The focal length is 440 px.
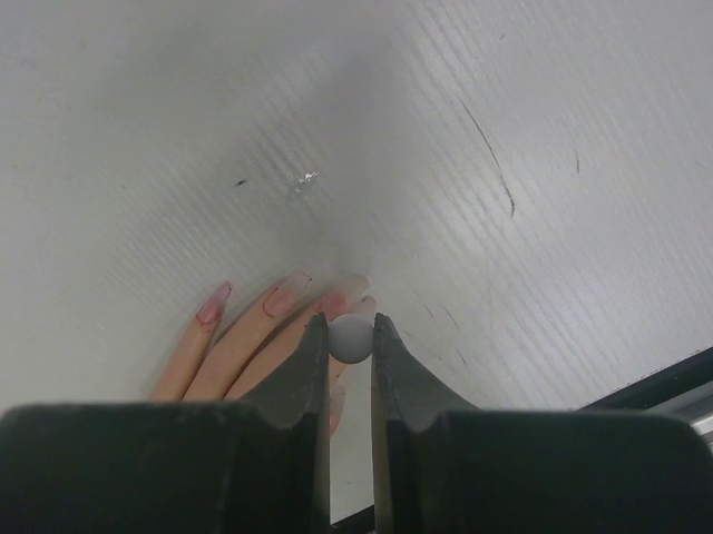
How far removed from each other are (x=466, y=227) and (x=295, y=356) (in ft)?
0.33

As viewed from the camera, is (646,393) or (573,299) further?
(646,393)

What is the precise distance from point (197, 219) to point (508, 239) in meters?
0.13

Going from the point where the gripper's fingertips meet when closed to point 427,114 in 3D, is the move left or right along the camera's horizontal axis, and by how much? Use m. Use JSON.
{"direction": "right", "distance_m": 0.027}

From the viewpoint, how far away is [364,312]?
0.624 feet

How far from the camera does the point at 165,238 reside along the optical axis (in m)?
0.18

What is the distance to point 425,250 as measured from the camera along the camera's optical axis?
0.18m

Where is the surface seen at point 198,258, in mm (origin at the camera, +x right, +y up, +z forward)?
(-68, 6, 185)

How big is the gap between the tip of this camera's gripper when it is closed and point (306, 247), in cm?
4.6

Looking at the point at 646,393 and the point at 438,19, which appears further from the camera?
the point at 646,393

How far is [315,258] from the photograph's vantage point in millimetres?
182

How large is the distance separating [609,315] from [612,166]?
0.217ft

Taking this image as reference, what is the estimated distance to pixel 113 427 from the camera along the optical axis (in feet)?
0.11

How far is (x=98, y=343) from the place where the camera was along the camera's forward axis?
205 mm

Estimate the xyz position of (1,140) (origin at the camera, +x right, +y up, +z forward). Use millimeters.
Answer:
(-139, 52, 168)

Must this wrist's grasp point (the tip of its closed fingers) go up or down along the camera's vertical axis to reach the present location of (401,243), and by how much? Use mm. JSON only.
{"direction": "up", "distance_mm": 30}

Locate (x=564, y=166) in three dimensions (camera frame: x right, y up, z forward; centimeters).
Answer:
(7.8, 4.0, 16.3)

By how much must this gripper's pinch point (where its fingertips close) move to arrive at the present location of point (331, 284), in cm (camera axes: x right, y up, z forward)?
(-1.0, 1.3, 3.7)

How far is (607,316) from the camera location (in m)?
0.19

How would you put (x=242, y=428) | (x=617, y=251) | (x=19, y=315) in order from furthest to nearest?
1. (x=19, y=315)
2. (x=617, y=251)
3. (x=242, y=428)

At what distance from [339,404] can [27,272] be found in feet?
0.50

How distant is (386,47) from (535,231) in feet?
0.30

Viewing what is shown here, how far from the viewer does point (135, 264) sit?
187 millimetres

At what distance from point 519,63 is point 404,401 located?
129 millimetres

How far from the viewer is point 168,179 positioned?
0.17m

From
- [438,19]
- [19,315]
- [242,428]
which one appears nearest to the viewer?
[242,428]
